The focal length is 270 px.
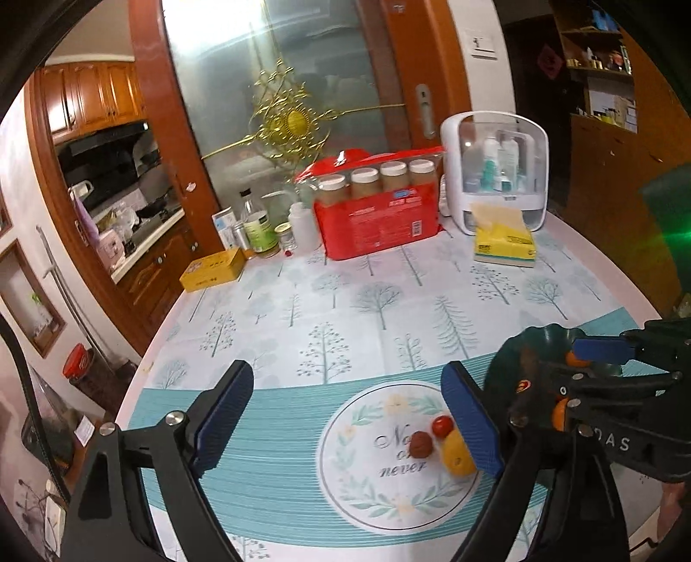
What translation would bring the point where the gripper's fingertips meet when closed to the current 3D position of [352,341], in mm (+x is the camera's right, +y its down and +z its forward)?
(14, 43, 289)

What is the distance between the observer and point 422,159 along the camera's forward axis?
20.04 inches

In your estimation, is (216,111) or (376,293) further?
(216,111)

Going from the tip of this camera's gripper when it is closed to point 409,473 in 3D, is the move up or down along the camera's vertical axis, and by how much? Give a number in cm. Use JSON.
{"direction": "down", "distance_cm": 16.8}

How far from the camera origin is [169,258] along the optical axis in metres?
1.502

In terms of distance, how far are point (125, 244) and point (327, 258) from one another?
1.353 meters

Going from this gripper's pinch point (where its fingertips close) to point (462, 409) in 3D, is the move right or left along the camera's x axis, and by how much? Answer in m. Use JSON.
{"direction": "right", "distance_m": 0.046}

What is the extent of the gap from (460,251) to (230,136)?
68.1 cm

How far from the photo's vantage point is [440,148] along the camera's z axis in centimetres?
50.2

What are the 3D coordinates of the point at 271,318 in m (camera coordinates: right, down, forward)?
(-0.143, 0.050, 0.506)

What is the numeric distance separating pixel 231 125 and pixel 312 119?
0.762 feet

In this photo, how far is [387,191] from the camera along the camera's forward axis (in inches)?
20.58

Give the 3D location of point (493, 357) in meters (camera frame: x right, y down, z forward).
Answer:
(0.216, 0.092, 0.332)

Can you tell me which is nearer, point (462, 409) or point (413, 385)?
point (462, 409)

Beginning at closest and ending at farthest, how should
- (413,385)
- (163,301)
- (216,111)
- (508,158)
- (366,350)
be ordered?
1. (413,385)
2. (366,350)
3. (508,158)
4. (216,111)
5. (163,301)

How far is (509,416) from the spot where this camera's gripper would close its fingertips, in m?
0.083

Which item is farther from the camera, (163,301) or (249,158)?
(163,301)

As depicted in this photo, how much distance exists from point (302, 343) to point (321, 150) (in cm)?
52.2

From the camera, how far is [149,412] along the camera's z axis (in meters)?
0.363

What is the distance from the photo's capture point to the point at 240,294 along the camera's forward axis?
0.598 m

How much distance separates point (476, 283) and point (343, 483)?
404mm

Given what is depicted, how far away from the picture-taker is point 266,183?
712 mm

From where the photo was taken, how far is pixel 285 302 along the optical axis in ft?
1.761

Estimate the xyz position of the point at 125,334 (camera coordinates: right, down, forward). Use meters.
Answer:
(-1.125, 0.212, 1.016)

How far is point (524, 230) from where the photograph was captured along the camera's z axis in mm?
462

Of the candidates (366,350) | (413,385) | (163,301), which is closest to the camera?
(413,385)

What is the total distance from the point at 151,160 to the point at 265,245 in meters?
2.056
